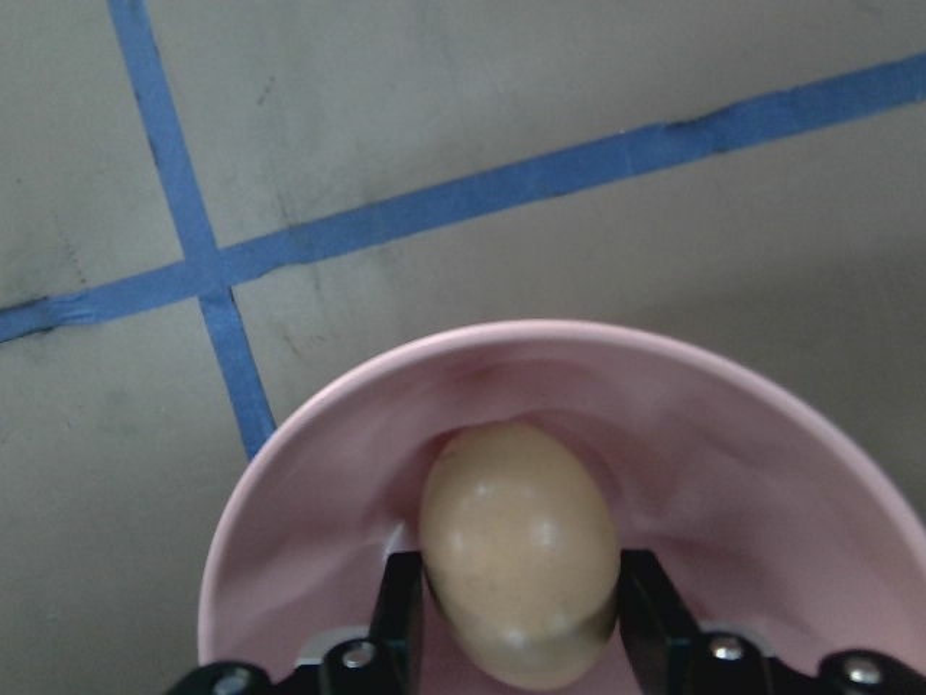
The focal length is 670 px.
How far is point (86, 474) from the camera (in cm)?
19.6
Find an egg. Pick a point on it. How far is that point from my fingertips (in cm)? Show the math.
Where the fingertips would meet: pixel (518, 590), depth: about 16.0 cm
Egg: pixel (515, 524), depth: about 13.7 cm
Ahead = object depth - fingertip depth = 13.7 - 16.0 = -2.3 cm
Right of the fingertips: about -0.2 cm
Down from the fingertips: about -2.2 cm
Distance = sqrt(ahead^2 + right^2 + down^2) = sqrt((-2.3)^2 + (-0.2)^2 + (-2.2)^2) = 3.2 cm
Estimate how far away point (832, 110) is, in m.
0.145
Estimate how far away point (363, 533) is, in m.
0.164
